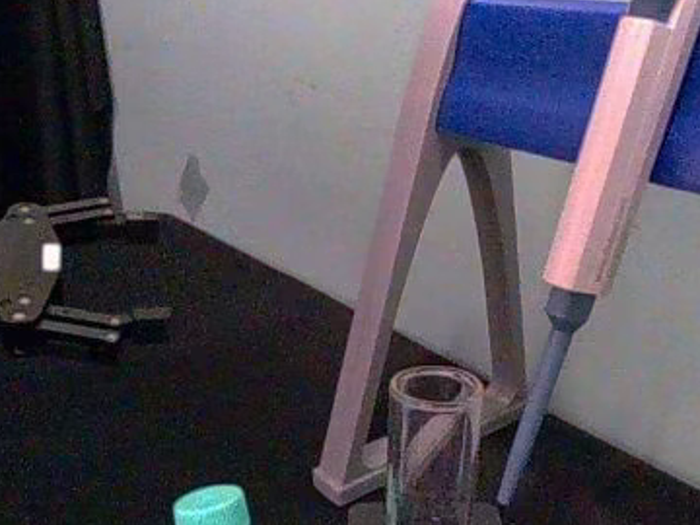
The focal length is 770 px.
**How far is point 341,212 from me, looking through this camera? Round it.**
67 centimetres

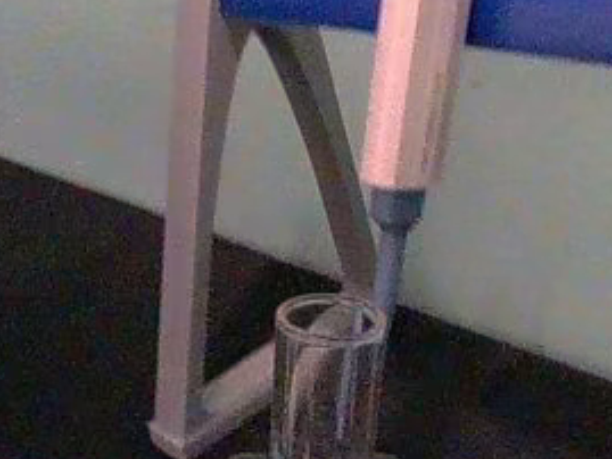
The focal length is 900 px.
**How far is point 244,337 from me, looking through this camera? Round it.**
52 centimetres

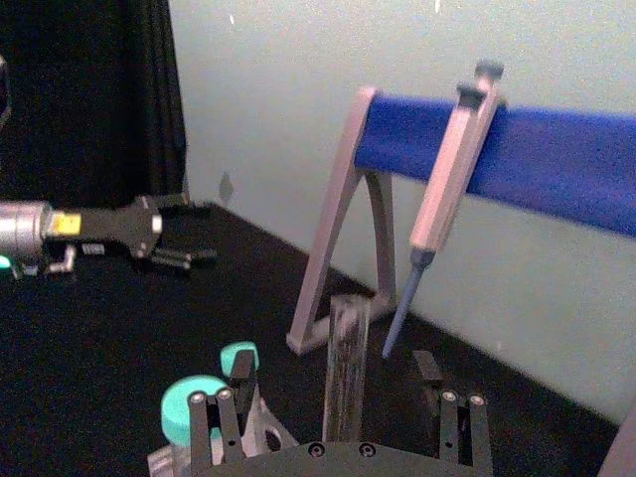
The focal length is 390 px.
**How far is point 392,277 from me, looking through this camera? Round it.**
49 centimetres

